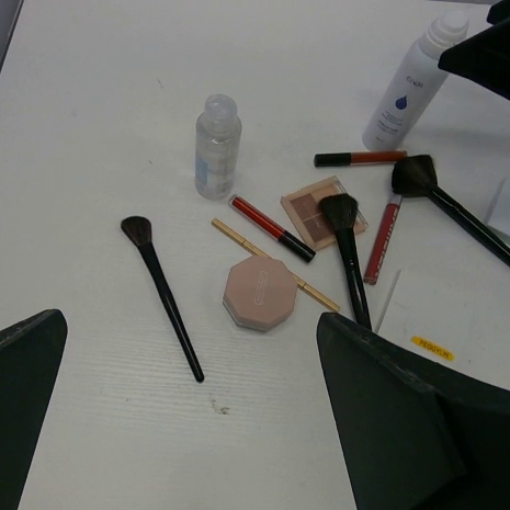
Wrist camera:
Operator: Is the white spray bottle on the gripper's right or left side? Answer in JSON.
Robot: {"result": "right"}
Operator: The tan pencil at <227, 230> — how far ahead of the fingertips along the approach axis (centimetres)? Answer in JSON.
Robot: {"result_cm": 22.2}
Operator: In which lateral direction, left or right, does the red pencil at <388, 222> sit relative to the gripper? Answer in JSON.
Robot: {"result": "right"}
Operator: fingertips—the pink compact distance (centimetres)? Answer in JSON.
Robot: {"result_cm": 23.9}
Operator: Forward distance along the approach axis, fingertips to the white spray bottle (centimetres)? Answer in JSON.
Robot: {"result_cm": 29.5}
